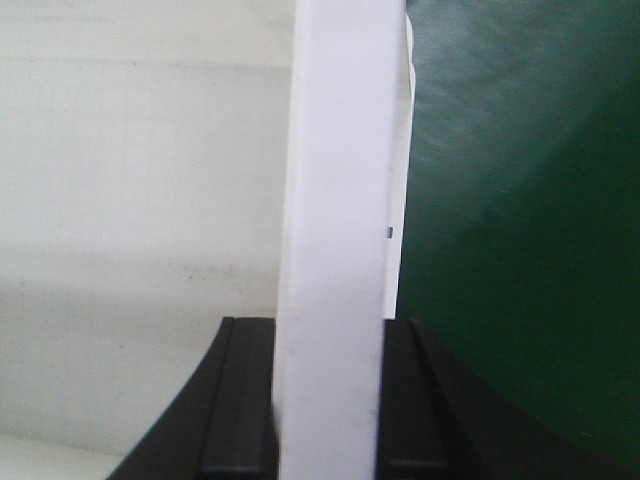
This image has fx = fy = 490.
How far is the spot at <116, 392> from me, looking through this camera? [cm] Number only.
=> 33.4
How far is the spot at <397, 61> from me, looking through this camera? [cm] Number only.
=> 8.1
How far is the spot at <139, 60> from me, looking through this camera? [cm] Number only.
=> 33.2
